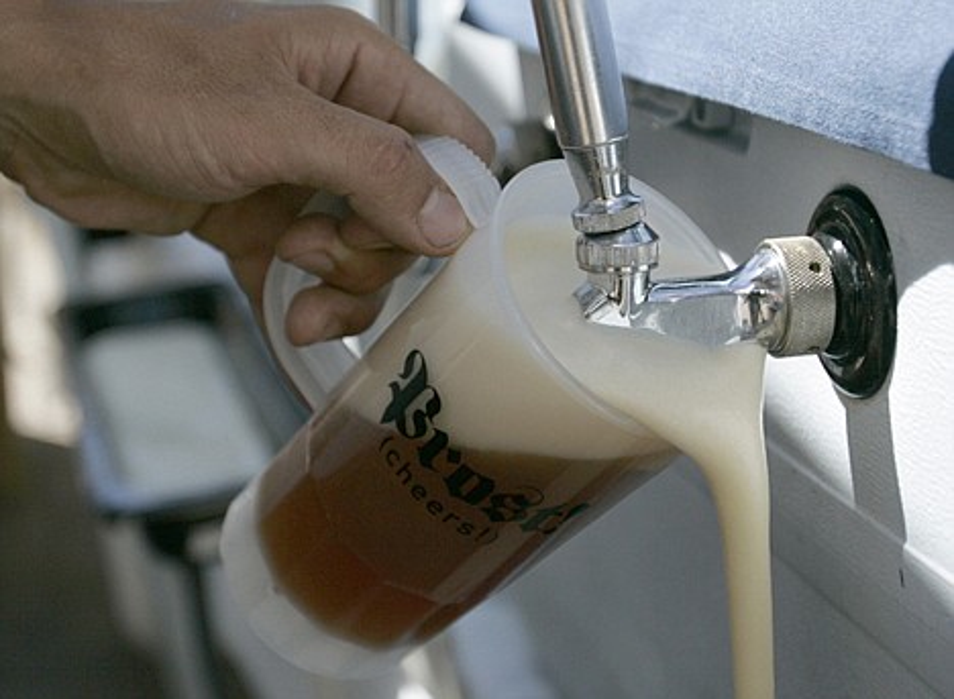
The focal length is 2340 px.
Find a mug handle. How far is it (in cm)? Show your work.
Position in the image: (351, 349)
Edges: (284, 369), (480, 159)
Span in the image = sqrt((480 - 284)^2 + (369 - 159)^2) = 287 px
True span ≈ 8.8 cm
Distance from the camera = focal length * true span / span in the image = 2340 * 8.8 / 287 = 71.7 cm
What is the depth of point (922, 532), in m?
0.56
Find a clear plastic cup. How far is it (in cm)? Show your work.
Position in the image: (431, 457)
Edges: (292, 661), (573, 192)
Span in the image = sqrt((573 - 292)^2 + (661 - 192)^2) = 547 px
True span ≈ 14.1 cm
Distance from the camera = focal length * true span / span in the image = 2340 * 14.1 / 547 = 60.3 cm
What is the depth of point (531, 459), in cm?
57.3
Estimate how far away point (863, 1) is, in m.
0.56
